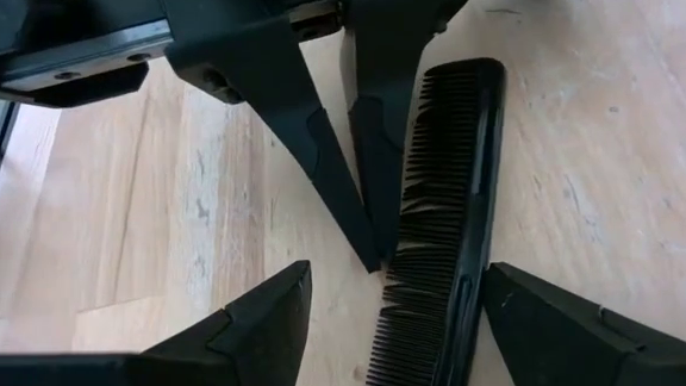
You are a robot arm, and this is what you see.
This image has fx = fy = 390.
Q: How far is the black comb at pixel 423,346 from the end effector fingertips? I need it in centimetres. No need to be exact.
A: 2 centimeters
